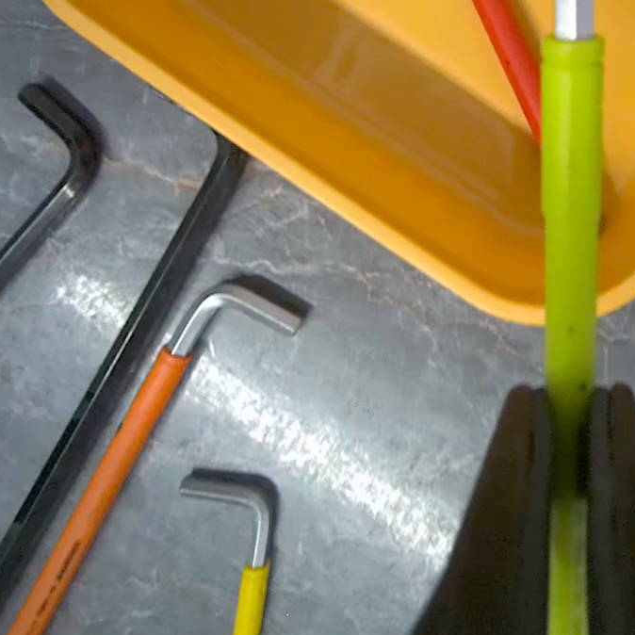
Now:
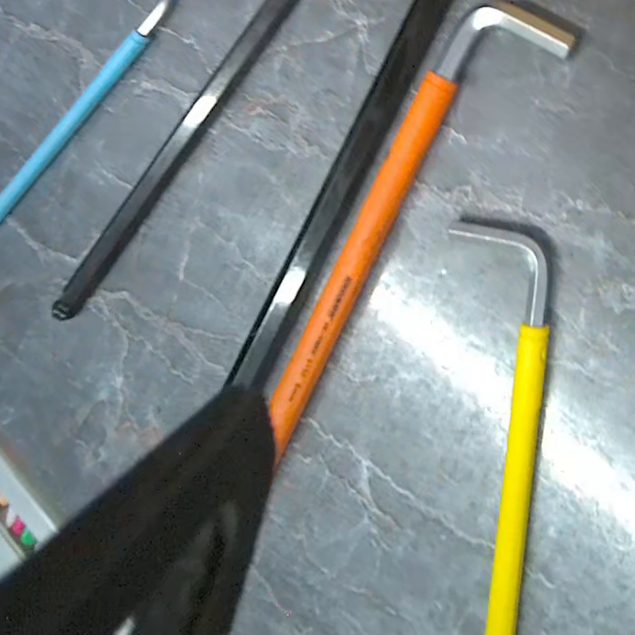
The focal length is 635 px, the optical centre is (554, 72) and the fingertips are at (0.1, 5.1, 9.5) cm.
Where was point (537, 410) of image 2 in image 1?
[256, 634]
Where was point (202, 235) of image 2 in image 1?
out of view
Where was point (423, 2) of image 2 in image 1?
[162, 275]
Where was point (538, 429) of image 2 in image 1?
out of view
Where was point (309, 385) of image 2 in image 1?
out of view
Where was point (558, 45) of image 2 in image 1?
[283, 325]
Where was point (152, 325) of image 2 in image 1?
out of view
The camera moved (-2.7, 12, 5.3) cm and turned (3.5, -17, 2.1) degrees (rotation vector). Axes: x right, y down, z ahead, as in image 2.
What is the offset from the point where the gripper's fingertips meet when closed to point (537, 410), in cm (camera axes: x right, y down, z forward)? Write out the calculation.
In image 1: (256, 634)
Lens distortion: small, but non-square pixels can throw off triangulation
Depth ~ 19.8 cm
Right of the camera ~ -0.5 cm
Down from the camera ~ 9.9 cm
From the fingertips = (right, down, depth) - fingertips = (-0.5, 9.9, 19.8) - (0.1, 5.1, 9.5) = (-0.6, 4.8, 10.3) cm
Between the fingers? no
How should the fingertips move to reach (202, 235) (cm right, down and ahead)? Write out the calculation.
In image 1: out of view, so can't triangulate
Depth ~ 24.2 cm
Right of the camera ~ -13.5 cm
Down from the camera ~ 5.8 cm
From the fingertips = (right, down, depth) - fingertips = (-13.5, 5.8, 24.2) - (0.1, 5.1, 9.5) = (-13.6, 0.7, 14.7) cm
Between the fingers? no
